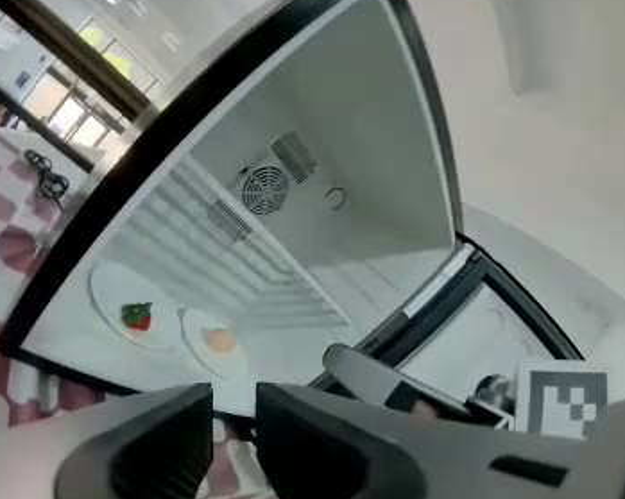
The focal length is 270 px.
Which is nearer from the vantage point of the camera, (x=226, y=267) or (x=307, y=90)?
(x=307, y=90)

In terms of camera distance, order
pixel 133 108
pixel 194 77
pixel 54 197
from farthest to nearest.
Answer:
1. pixel 133 108
2. pixel 54 197
3. pixel 194 77

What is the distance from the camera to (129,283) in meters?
0.344

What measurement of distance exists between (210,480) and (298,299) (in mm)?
330

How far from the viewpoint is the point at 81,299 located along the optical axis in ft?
0.767

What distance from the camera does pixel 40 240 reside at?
0.276 meters

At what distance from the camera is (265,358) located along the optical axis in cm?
46.4

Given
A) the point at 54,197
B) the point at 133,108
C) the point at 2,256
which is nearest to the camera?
the point at 2,256

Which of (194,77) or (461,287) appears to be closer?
(194,77)

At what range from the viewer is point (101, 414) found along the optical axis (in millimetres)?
54

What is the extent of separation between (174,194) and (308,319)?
30.8cm

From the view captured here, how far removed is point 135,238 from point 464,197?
2329 millimetres

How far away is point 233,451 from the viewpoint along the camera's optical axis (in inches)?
13.71

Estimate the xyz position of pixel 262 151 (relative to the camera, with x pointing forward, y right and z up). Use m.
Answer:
(0.399, -0.072, 0.152)

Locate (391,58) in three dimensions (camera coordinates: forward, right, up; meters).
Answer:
(0.218, 0.077, 0.167)

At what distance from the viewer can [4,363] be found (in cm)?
13.6

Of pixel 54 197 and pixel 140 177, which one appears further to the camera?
pixel 54 197

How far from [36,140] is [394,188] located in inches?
31.56

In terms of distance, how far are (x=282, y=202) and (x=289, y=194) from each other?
0.066 ft

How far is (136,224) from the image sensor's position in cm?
34.3

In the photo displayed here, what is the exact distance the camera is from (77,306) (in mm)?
222

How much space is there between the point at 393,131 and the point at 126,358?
40.4 cm

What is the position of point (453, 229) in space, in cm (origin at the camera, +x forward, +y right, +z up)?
(39.8, 20.8, 2.9)
